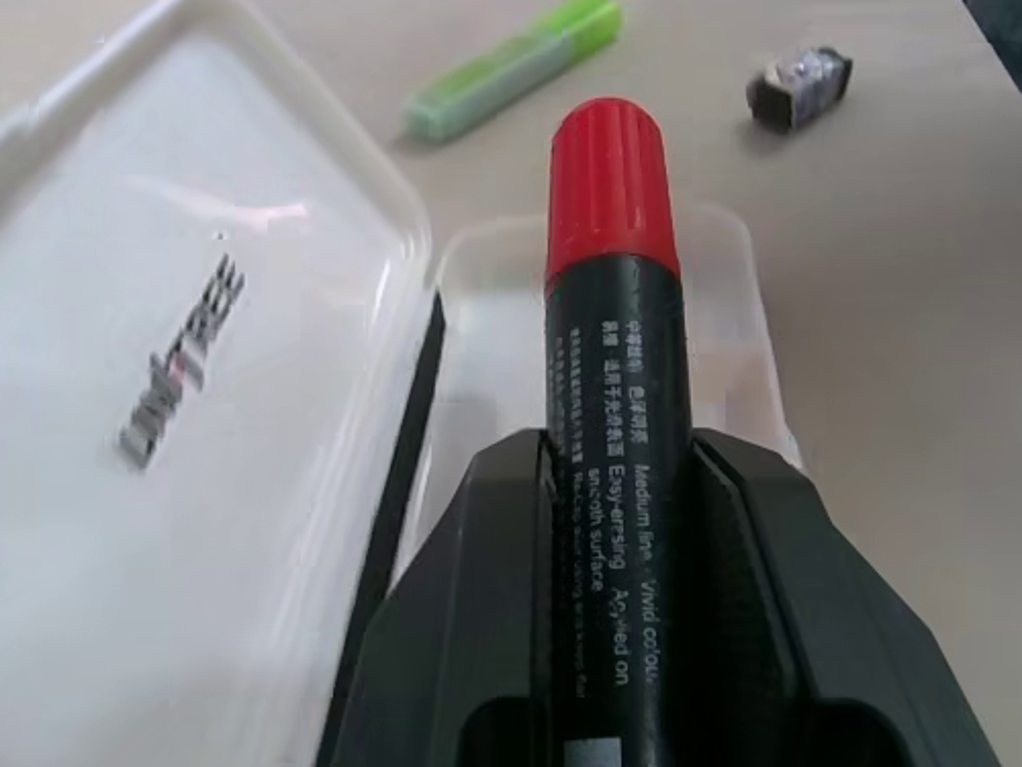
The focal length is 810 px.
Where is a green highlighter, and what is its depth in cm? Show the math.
Location: (577, 25)
Endpoints: (410, 132), (616, 3)
Size in the image = sqrt((616 - 410)^2 + (132 - 3)^2) = 243 px
Real size: about 10.4 cm
Distance from the camera = focal length * real size / size in the image = 810 * 10.4 / 243 = 34.7 cm
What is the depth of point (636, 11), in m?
0.382
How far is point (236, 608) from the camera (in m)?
0.132
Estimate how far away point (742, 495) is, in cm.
7.6
